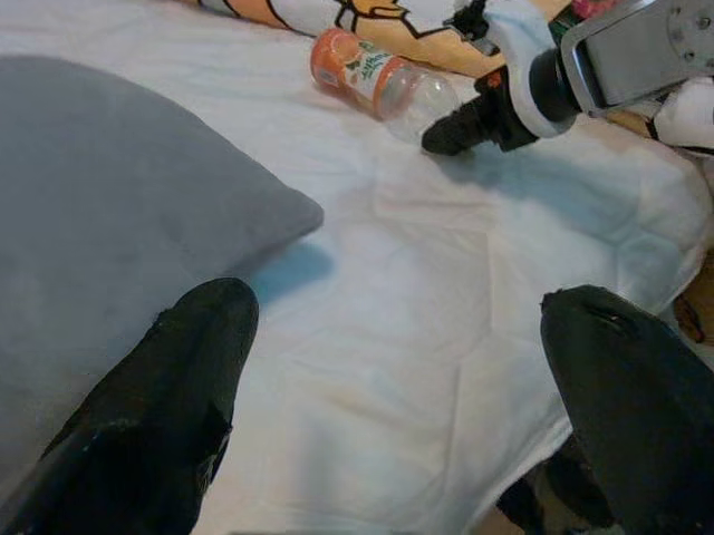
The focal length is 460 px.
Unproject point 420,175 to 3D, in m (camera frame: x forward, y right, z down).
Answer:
(0.388, 0.049, -0.081)

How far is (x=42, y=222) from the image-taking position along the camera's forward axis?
206 mm

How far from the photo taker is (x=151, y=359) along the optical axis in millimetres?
67

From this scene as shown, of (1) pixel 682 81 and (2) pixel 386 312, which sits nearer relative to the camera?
(1) pixel 682 81

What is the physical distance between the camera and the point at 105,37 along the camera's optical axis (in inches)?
20.35

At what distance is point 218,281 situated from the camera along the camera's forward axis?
9.3 centimetres

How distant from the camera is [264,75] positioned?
468 mm

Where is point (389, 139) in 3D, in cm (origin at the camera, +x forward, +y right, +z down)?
(41.0, 2.5, -11.8)

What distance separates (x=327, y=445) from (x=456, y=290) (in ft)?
0.46

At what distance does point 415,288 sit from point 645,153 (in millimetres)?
268

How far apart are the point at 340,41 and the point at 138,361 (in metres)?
0.42

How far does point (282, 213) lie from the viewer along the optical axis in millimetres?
266

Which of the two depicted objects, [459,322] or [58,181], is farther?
[459,322]

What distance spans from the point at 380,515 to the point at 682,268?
34.3 centimetres

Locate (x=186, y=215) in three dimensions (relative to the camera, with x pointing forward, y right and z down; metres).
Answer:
(0.239, -0.093, -0.029)

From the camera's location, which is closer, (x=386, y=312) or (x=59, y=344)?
(x=59, y=344)

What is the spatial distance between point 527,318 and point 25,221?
0.30 metres

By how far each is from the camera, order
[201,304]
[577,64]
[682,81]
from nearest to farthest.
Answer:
[201,304], [682,81], [577,64]

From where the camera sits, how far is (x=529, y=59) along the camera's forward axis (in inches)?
11.37

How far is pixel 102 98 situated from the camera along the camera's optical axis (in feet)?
0.85

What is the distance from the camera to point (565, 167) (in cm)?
39.9

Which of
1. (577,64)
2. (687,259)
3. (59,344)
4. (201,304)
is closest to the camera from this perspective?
(201,304)

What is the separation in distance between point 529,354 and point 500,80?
7.47 inches
